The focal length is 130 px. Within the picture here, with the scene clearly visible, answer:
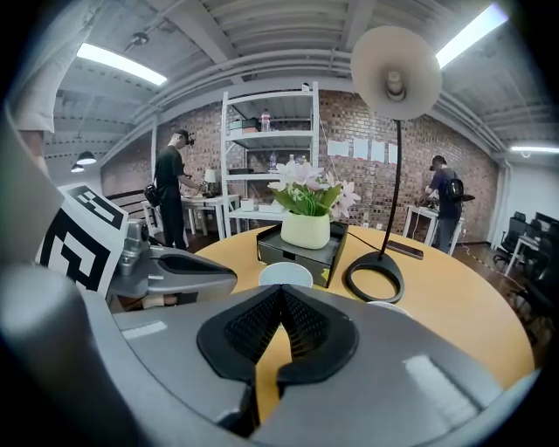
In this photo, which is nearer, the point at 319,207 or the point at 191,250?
the point at 319,207

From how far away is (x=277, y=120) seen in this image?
1.539m

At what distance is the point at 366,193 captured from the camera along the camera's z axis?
1.658 m

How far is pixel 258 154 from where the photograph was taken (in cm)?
173.7

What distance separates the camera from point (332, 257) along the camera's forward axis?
262mm

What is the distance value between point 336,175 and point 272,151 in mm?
935

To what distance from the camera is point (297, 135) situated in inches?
42.88

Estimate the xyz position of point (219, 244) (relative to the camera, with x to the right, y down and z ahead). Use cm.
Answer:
(-22.2, 8.7, 43.8)

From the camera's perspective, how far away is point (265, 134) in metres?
1.109

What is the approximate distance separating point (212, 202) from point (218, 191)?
0.652 m

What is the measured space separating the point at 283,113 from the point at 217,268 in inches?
74.71

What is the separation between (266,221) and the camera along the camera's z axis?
6.481 ft

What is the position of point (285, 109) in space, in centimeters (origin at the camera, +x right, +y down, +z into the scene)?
(3.8, -131.5, 128.2)

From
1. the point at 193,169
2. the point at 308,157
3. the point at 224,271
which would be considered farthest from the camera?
the point at 193,169

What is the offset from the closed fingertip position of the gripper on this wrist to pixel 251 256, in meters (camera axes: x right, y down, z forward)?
(-0.082, 0.053, 0.270)

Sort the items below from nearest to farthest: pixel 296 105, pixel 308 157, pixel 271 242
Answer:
pixel 271 242 → pixel 296 105 → pixel 308 157

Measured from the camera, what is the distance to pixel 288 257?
0.959ft

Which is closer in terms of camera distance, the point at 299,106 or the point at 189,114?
the point at 299,106

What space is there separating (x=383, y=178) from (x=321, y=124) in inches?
44.91

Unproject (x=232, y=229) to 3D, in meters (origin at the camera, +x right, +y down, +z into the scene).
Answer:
(-0.814, 0.142, 2.093)

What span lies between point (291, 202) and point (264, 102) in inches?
57.50

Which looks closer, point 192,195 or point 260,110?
point 260,110

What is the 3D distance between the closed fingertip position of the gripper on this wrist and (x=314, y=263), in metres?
0.170

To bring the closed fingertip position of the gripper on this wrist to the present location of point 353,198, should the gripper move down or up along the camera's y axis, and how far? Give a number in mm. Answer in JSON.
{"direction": "up", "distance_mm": 105}

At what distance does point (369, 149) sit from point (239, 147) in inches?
72.27

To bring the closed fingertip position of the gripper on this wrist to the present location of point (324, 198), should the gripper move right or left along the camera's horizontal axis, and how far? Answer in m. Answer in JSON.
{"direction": "right", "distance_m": 0.103}

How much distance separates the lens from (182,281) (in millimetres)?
92
